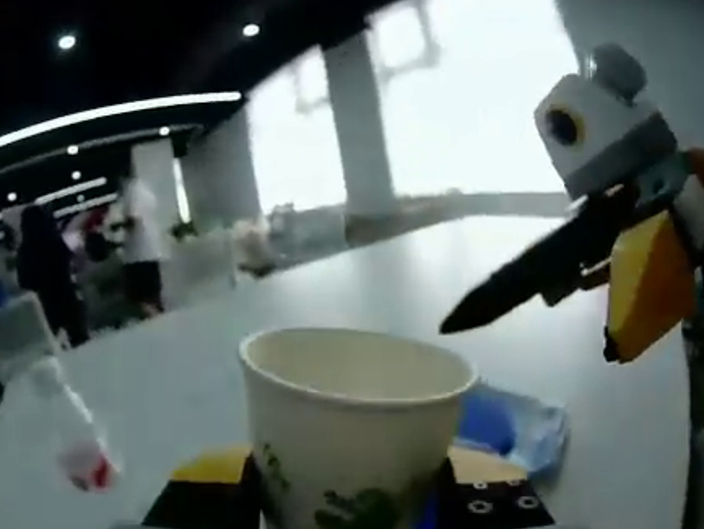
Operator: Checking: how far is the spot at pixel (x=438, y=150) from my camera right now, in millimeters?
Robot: Depth: 2546 millimeters.
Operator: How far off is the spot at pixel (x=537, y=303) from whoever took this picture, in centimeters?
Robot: Somewhere near 59.4 centimeters.
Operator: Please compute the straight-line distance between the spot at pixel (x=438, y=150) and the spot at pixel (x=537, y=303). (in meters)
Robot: ~2.199 meters
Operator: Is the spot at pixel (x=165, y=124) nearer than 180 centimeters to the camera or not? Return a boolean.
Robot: False
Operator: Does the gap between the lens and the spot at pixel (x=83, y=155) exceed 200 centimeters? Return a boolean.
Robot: True
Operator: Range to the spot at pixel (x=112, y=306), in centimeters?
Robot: 221.5 centimeters from the camera.
